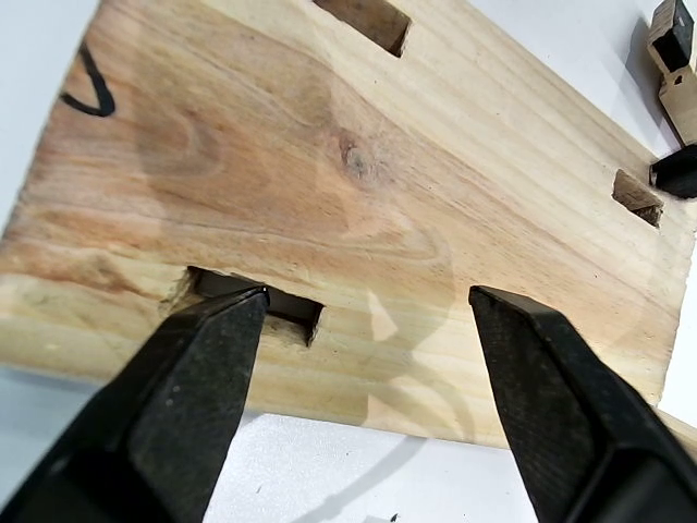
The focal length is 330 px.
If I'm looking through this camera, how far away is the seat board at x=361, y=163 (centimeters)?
Somewhere near 11.1 cm.
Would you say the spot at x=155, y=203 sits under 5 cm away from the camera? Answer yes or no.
no
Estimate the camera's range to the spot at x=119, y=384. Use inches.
The spot at x=119, y=384 sits about 2.2 in away.
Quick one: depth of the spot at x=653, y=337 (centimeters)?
The depth is 16.4 cm.
